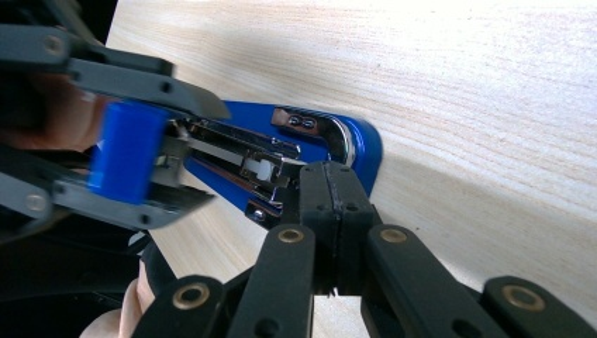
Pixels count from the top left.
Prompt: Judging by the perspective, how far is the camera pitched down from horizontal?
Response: 47°.

